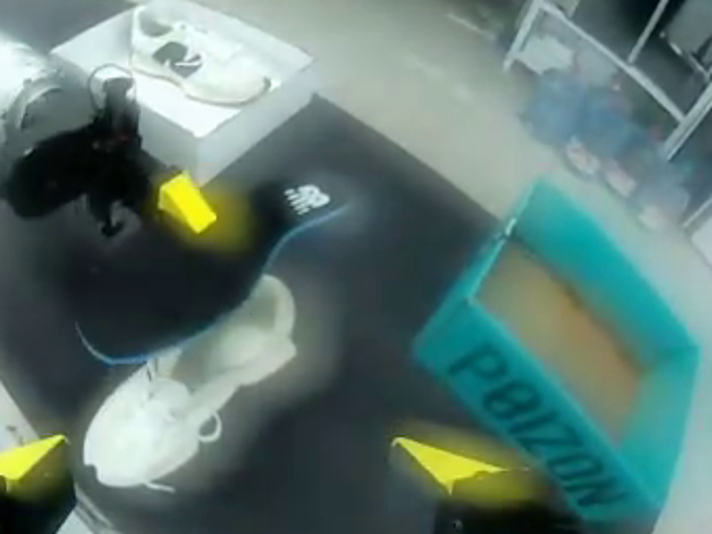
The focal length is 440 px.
Work out how far the spot at (292, 268) is from the camera's viewpoint.
A) 0.590 meters B) 0.411 meters
A) 0.590 meters

Does the spot at (517, 114) fall at a range of less than 4 meters from the camera?
A) Yes B) No
A) Yes

I want to know how far the spot at (17, 240) is from the camera.
A) 0.493 meters B) 0.304 meters
A) 0.493 meters

